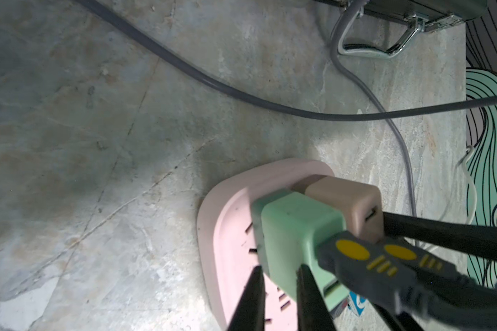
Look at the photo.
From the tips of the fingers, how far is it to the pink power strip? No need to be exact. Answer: My estimate: 4 centimetres.
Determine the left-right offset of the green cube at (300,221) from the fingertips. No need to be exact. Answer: Around 1 centimetre to the right.
